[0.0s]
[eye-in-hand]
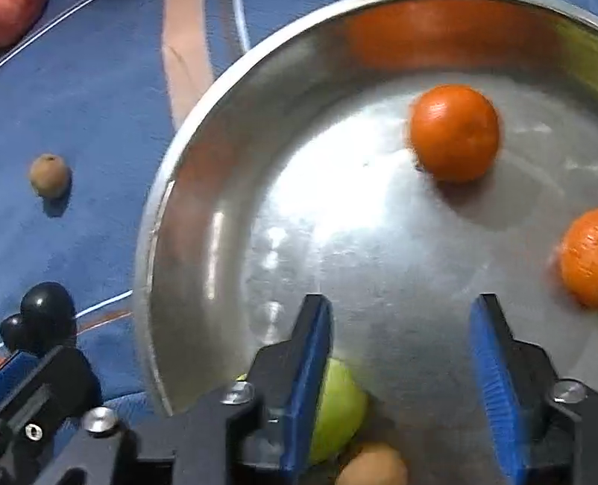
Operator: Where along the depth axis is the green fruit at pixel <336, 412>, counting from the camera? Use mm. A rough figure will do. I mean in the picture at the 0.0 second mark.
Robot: It's about 139 millimetres away.
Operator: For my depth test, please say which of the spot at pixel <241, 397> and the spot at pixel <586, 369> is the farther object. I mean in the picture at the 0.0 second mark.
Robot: The more distant is the spot at pixel <586, 369>.
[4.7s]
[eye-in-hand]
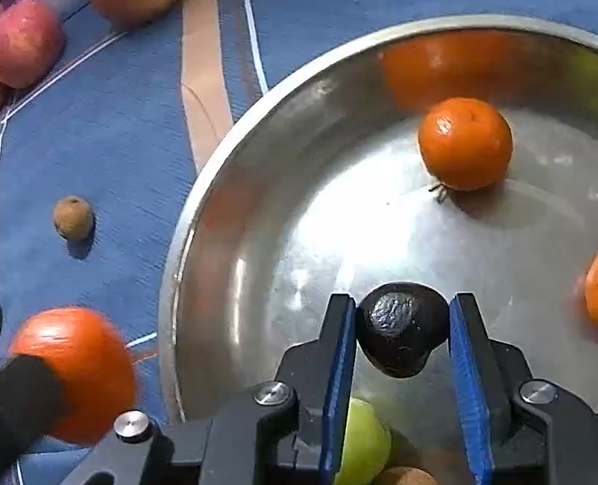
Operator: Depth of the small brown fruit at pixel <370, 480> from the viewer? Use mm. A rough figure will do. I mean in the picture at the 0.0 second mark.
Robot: Its depth is about 137 millimetres.
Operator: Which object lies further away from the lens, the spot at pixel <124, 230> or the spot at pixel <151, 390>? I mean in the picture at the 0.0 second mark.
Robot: Farther: the spot at pixel <124, 230>
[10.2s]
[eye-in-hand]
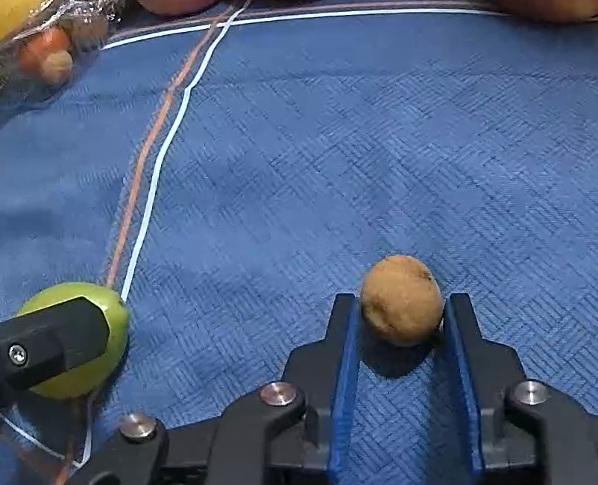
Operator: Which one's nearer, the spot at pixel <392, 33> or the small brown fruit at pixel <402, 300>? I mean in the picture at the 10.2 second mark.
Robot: The nearer one is the small brown fruit at pixel <402, 300>.
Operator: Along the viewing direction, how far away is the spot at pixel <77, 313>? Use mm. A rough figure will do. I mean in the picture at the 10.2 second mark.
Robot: It's 131 millimetres away.
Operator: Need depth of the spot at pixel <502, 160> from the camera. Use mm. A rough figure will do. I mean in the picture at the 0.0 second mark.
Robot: 169 millimetres from the camera.
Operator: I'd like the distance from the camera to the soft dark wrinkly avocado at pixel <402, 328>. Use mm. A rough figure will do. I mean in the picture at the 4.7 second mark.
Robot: Looks like 118 millimetres.
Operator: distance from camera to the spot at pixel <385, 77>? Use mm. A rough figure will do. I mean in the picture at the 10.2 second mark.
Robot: That's 177 millimetres.
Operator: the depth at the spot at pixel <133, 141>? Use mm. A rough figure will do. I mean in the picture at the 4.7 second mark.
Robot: Estimated at 248 millimetres.
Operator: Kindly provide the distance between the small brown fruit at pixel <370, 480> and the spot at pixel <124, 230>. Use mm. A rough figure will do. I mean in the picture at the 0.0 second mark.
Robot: Somewhere around 156 millimetres.
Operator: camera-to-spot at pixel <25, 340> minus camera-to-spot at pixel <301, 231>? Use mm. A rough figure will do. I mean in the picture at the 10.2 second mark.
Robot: Just about -47 millimetres.
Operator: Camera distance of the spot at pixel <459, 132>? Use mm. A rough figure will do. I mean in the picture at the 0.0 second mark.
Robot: Somewhere near 153 millimetres.
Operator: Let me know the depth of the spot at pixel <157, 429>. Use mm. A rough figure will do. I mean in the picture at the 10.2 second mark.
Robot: The camera is 77 millimetres from the spot at pixel <157, 429>.
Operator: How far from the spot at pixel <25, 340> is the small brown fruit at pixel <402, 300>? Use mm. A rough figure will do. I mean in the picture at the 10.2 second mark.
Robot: Somewhere around 107 millimetres.
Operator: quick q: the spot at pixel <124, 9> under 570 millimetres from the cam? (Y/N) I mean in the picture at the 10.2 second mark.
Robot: Y
